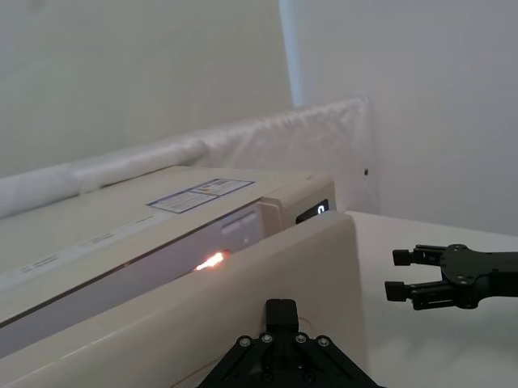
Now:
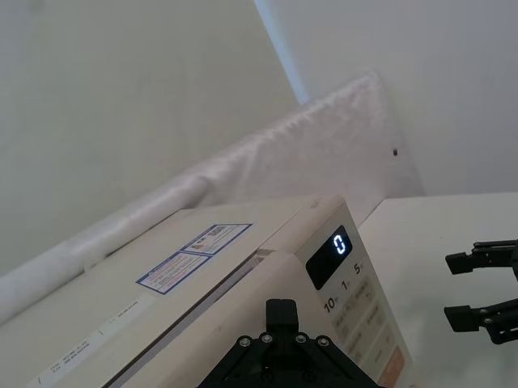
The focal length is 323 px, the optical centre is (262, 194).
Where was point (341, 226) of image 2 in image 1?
[326, 200]
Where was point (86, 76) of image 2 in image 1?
[115, 20]
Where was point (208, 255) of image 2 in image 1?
[216, 195]
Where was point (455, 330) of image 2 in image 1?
[388, 299]
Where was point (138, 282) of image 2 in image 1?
[149, 205]
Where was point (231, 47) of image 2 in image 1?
[250, 36]
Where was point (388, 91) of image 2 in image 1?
[374, 117]
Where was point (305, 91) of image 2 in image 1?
[302, 96]
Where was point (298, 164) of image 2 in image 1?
[284, 157]
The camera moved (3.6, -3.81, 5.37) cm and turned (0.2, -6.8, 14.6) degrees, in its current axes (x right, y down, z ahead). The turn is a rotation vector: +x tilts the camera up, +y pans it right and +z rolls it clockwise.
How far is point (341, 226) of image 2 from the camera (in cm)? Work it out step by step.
In image 1: (326, 200)
Lens distortion: small
Corrected for the turn = (326, 200) rotated by (-0.2, 6.8, -14.6) degrees = (366, 180)
Parallax in y = 180 - 226 = -46 px
Pixels from centre = 180 - 194 = -14 px
Depth = (focal length * move down - pixels from centre * move ahead) / parallax = (323 * (-3.81) - (-14) * 5.37) / (-46) = (-1230.63 - (-75.18)) / (-46) = -1155.45 / (-46) = 25.1 cm
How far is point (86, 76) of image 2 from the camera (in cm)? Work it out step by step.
In image 1: (115, 20)
Lens distortion: small
Corrected for the turn = (115, 20) rotated by (-0.2, 6.8, -14.6) degrees = (123, 66)
Parallax in x = 123 - 86 = 37 px
Pixels from centre = 123 - 262 = -139 px
Depth = (focal length * move right - pixels from centre * move ahead) / parallax = (323 * 3.6 - (-139) * 5.37) / 37 = (1162.8 - (-746.43)) / 37 = 1909.23 / 37 = 51.6 cm
